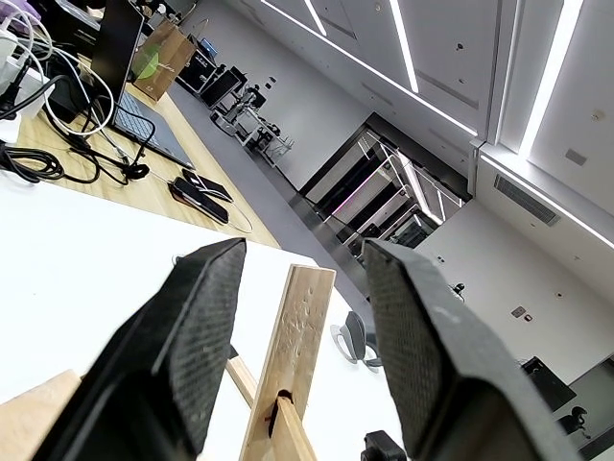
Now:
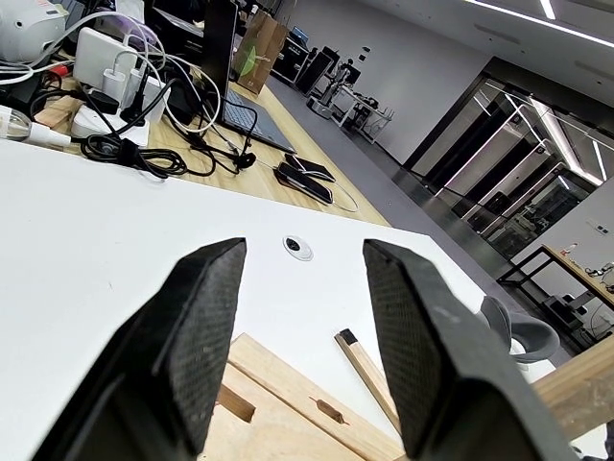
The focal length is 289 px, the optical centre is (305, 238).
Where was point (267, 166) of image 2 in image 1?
[161, 179]
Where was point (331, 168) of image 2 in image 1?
[229, 188]
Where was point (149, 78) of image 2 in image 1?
[29, 70]
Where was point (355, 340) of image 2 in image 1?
[236, 354]
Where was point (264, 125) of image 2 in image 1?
[162, 136]
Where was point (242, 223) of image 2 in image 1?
[127, 238]
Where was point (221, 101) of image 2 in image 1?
[114, 107]
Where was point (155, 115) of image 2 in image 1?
[31, 110]
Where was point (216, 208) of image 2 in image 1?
[97, 220]
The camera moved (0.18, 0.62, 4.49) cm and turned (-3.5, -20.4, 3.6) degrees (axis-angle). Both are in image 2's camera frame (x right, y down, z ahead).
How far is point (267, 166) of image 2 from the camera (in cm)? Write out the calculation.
In image 1: (161, 179)
Lens distortion: small
Without the rotation = (161, 179) rotated by (3.5, 20.4, -3.6) degrees = (270, 173)
Parallax in y = 173 - 166 = 7 px, too small to triangulate
Estimated depth ≈ 70.0 cm
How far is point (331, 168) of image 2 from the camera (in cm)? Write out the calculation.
In image 1: (229, 188)
Lens distortion: small
Without the rotation = (229, 188) rotated by (3.5, 20.4, -3.6) degrees = (330, 173)
Parallax in y = 173 - 168 = 5 px, too small to triangulate
Estimated depth ≈ 98.9 cm
